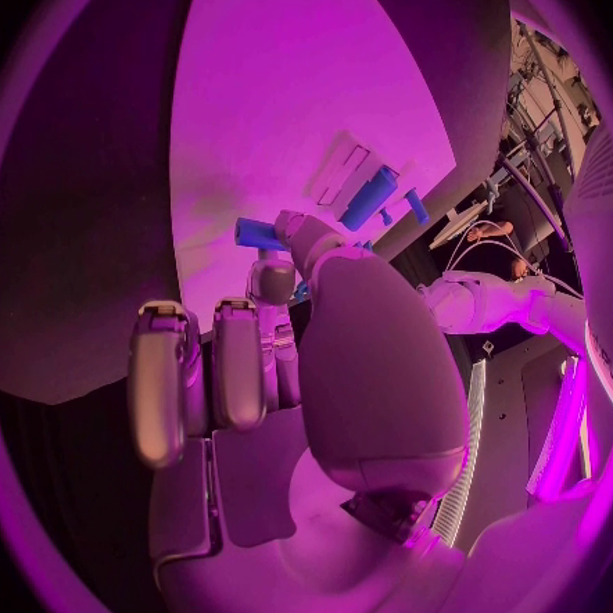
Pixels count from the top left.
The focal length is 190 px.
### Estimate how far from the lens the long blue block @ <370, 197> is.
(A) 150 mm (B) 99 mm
(A) 150 mm

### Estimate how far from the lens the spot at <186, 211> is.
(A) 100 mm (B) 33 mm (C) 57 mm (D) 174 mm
(A) 100 mm

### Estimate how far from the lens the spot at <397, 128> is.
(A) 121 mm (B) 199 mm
(A) 121 mm

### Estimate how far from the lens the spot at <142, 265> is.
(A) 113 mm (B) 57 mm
(A) 113 mm

